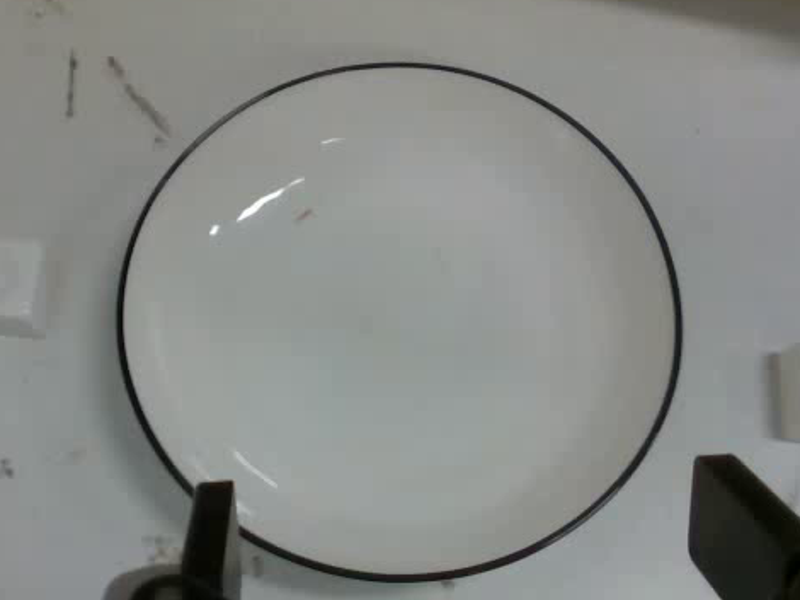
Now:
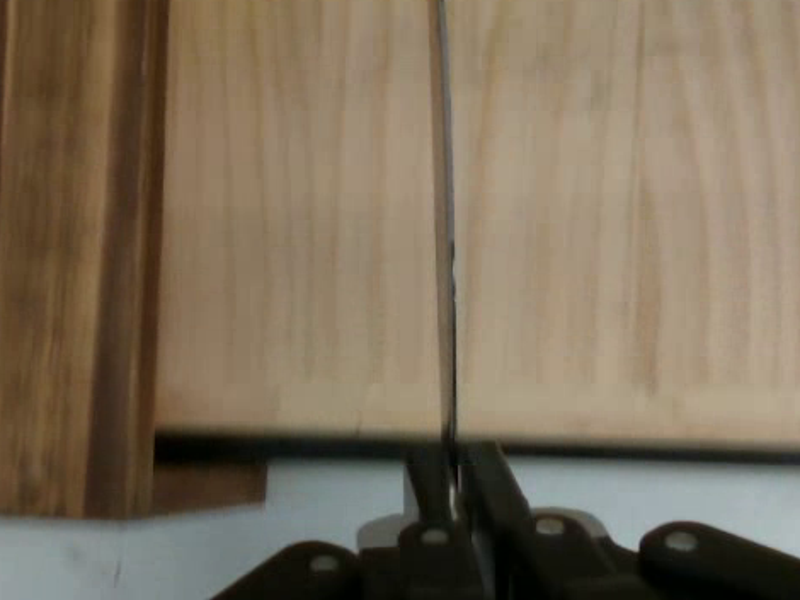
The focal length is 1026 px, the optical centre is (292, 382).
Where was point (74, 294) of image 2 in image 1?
out of view
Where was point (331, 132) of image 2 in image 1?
out of view
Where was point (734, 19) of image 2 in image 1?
out of view
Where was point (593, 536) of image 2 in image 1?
on the gripper
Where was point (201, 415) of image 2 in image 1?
out of view
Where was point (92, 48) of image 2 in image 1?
out of view
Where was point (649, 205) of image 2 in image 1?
out of view
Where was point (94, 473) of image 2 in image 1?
out of view
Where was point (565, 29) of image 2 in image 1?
out of view
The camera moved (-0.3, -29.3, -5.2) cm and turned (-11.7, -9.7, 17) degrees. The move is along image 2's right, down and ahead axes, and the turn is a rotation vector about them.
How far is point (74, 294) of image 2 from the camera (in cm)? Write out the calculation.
Same point in image 1: out of view, so can't triangulate
Depth ≈ 32.3 cm
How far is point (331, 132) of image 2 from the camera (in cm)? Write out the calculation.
Same point in image 1: out of view, so can't triangulate
Depth ≈ 41.9 cm
